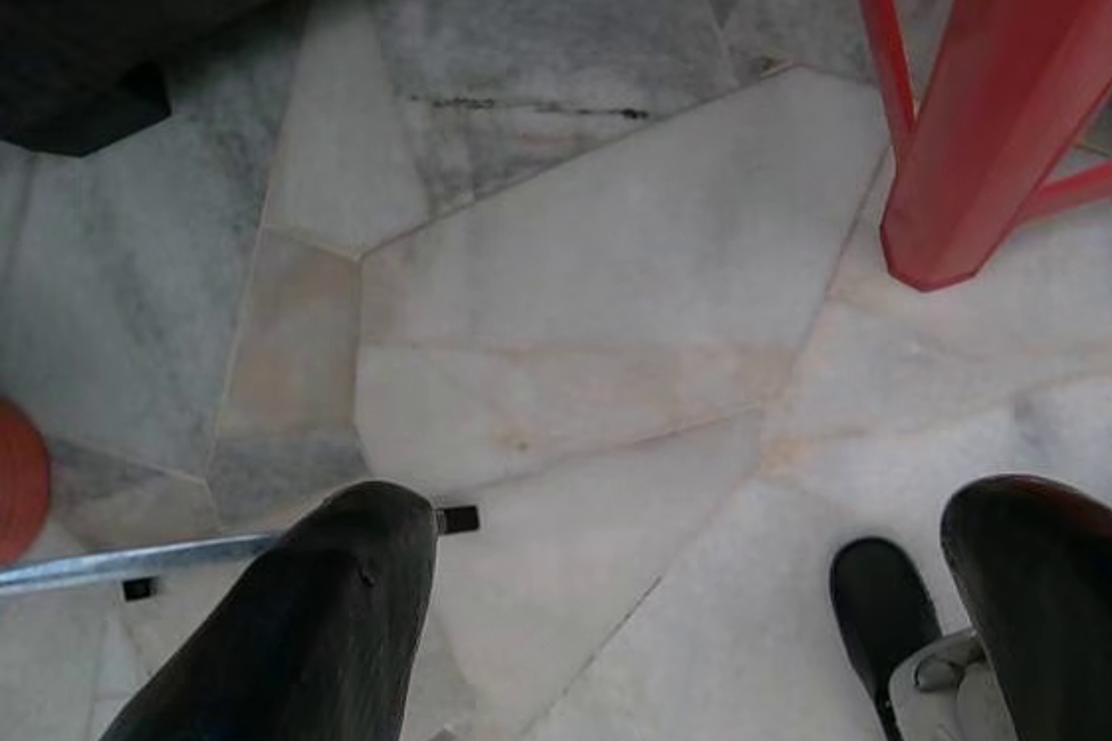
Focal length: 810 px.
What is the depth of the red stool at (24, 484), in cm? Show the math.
Actual size ≈ 13.1 cm
Endpoints: (24, 417), (24, 551)
Apparent size = 551 - 417 = 134 px
Depth = focal length · actual size / apparent size = 810 · 13.1 / 134 = 79.2 cm
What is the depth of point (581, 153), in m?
0.667
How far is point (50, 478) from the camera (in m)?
0.789
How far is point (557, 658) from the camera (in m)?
0.662
